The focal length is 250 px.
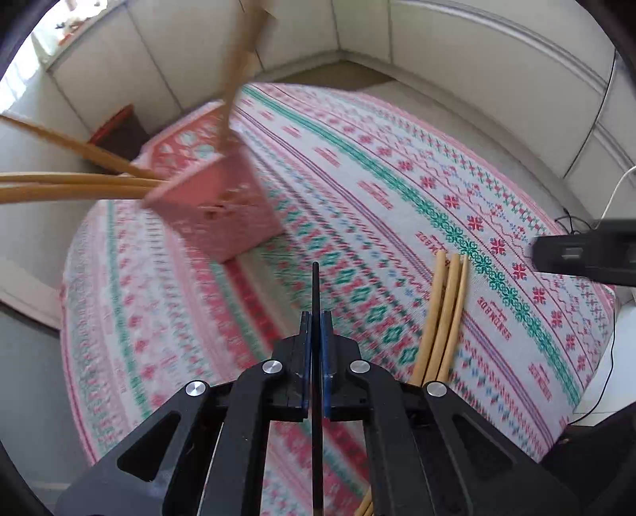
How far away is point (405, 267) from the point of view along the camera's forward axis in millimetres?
177

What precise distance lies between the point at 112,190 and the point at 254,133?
238mm

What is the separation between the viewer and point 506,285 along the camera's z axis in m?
0.153

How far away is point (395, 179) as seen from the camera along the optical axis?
8.48 inches

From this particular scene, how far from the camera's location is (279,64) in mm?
879

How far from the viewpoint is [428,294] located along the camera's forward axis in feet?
0.539

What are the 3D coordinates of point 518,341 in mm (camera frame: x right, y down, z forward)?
(152, 62, 132)

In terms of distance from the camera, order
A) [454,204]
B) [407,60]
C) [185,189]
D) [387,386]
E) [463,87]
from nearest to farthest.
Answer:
[387,386], [185,189], [454,204], [463,87], [407,60]

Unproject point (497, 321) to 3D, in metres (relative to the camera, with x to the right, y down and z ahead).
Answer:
(0.135, 0.047, 0.144)

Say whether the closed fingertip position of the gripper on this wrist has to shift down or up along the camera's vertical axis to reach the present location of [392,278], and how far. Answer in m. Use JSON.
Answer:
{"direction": "up", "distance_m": 0.020}

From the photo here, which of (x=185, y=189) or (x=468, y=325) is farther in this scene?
(x=468, y=325)

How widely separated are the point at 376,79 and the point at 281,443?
1172 millimetres

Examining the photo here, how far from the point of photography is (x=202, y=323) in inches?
7.28

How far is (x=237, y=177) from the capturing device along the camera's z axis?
0.449 ft

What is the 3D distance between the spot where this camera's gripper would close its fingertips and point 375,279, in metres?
0.065

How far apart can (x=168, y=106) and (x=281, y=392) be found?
3.918 feet

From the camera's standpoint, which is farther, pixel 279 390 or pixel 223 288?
pixel 223 288

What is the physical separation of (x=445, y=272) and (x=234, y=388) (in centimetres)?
16.2

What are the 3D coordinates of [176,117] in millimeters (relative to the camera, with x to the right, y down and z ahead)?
(-644, -645, 840)

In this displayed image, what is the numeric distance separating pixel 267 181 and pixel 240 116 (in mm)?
174

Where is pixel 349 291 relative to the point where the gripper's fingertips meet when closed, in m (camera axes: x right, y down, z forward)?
(0.023, -0.012, 0.046)

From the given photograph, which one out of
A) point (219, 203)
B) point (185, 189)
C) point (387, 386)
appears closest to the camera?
point (387, 386)

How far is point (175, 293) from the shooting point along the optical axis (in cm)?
20.2

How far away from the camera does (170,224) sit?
0.141 m

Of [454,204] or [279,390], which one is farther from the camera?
[454,204]

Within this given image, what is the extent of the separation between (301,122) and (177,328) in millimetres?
282

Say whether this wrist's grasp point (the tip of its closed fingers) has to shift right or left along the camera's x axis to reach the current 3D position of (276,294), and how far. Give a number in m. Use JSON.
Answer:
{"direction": "left", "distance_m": 0.032}
